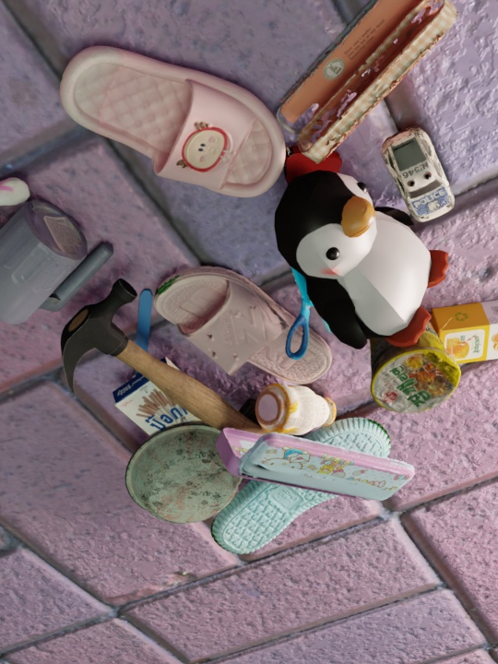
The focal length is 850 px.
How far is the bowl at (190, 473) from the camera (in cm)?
107.3
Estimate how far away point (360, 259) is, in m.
0.777
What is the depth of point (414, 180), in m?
0.829
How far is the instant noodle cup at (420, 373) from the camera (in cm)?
96.4
